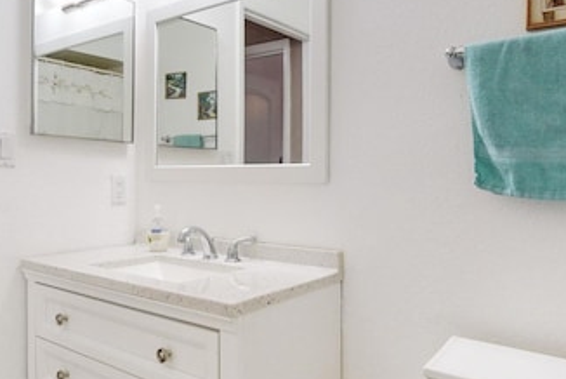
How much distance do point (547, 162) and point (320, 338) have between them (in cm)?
70

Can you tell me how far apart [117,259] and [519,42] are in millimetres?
1270

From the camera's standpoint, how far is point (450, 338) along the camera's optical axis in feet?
4.70

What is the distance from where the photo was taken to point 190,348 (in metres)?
1.23

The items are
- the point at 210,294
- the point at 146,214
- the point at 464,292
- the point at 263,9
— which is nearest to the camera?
the point at 210,294

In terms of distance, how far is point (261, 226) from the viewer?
177 centimetres

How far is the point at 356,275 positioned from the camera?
1.58 metres

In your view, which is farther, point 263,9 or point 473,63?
point 263,9

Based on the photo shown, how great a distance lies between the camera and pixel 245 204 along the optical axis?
1.81m

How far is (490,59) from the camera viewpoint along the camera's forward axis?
132 centimetres

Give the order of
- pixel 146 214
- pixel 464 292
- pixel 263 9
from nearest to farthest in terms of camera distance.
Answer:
pixel 464 292 → pixel 263 9 → pixel 146 214

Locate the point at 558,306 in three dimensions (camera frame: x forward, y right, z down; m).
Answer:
(1.34, 0.61, 0.26)

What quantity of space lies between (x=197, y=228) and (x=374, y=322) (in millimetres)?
639

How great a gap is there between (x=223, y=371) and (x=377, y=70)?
3.02 feet

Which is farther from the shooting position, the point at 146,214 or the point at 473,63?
the point at 146,214

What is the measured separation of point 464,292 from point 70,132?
1321mm

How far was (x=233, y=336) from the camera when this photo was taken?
3.79ft

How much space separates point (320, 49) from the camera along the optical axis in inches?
63.6

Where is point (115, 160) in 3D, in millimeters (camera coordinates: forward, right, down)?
(1990, -668, -114)

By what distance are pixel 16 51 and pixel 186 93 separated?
0.64 meters

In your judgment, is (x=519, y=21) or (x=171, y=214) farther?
(x=171, y=214)

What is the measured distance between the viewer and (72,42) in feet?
5.73

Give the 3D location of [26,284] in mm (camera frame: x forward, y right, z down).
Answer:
(1605, -844, 315)
